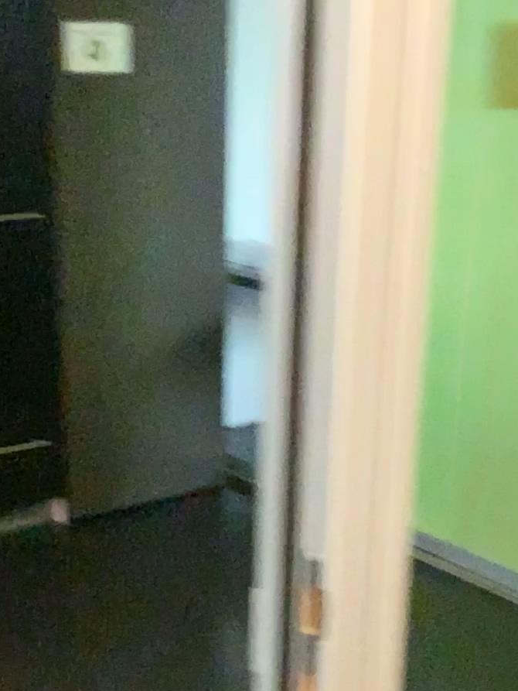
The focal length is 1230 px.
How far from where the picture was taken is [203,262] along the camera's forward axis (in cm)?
416

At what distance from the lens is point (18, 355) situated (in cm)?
381

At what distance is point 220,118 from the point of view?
4.16 m

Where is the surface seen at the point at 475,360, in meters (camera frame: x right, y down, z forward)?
(0.65, 0.05, 3.70)

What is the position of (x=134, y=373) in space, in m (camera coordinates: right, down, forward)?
(-0.41, 0.09, 4.05)

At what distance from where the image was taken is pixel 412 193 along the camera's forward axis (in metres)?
1.00

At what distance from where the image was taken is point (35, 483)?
391 centimetres

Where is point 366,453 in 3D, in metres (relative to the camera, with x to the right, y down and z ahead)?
(0.09, 0.09, 1.05)

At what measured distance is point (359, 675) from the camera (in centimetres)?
110

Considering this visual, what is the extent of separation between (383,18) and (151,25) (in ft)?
9.93

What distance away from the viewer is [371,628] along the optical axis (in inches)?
43.0

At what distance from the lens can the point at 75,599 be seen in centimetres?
350

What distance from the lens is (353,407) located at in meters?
1.04
